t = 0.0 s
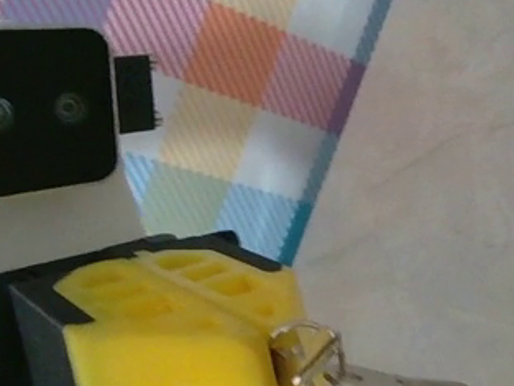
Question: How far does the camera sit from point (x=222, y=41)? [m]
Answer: 0.682 m

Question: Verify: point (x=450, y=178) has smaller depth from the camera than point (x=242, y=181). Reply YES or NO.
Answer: YES

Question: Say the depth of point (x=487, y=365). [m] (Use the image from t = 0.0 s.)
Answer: 0.411 m

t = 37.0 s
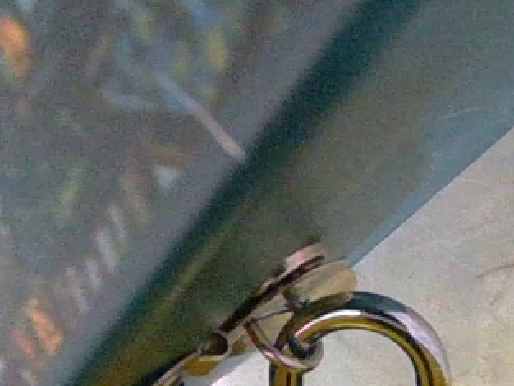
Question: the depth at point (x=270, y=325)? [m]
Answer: 0.073 m

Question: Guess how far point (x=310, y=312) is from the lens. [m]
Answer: 0.071 m

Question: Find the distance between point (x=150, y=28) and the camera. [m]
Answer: 0.041 m

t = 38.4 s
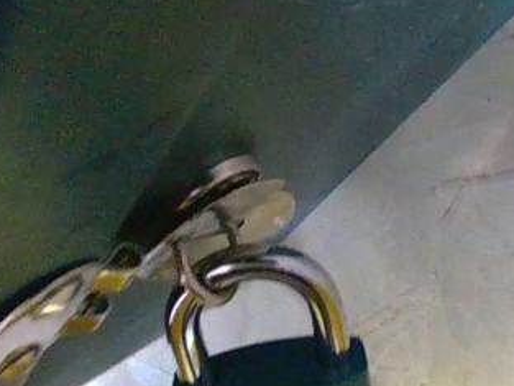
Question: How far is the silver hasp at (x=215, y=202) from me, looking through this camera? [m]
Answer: 0.074 m

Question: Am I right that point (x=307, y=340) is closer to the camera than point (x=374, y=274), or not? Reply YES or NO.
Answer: YES

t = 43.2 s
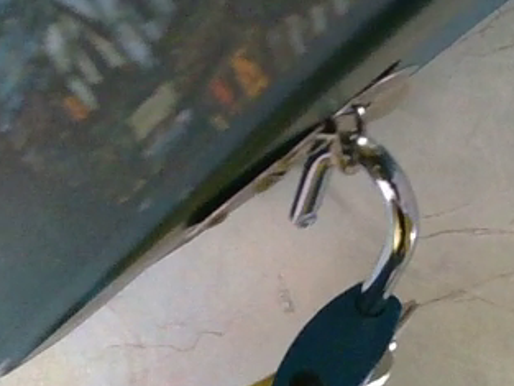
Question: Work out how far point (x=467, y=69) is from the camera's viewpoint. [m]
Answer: 0.116 m

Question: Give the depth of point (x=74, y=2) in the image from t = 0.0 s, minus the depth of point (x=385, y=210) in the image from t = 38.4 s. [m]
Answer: 0.520 m

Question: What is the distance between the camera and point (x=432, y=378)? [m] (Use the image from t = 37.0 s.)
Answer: 0.072 m

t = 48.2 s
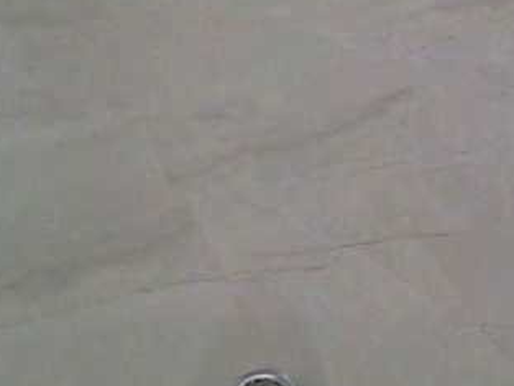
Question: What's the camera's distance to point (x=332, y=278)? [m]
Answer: 0.191 m

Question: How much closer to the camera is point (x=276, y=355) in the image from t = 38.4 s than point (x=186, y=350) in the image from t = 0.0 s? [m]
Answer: 0.022 m

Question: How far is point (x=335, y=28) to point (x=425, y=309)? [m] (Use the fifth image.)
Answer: 0.141 m

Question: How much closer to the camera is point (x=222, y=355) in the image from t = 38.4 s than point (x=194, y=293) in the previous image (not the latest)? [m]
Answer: 0.115 m

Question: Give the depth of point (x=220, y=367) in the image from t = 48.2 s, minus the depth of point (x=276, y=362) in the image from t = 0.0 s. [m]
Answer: 0.068 m

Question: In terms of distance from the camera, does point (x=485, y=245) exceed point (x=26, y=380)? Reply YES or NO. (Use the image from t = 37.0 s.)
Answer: YES

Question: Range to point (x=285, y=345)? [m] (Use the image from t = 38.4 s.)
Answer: 0.093 m

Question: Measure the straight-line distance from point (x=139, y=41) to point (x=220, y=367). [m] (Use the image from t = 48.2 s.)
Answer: 0.161 m

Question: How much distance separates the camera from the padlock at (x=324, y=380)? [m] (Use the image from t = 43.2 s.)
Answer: 0.094 m

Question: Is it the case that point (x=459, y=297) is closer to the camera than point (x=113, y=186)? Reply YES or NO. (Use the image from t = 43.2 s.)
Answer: NO

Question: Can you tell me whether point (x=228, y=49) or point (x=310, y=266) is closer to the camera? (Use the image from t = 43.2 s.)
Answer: point (x=228, y=49)

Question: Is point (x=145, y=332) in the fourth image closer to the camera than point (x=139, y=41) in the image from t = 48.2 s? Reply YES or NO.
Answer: YES

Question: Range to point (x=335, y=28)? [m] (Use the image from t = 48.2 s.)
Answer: 0.274 m

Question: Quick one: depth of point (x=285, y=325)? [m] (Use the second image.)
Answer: 0.072 m

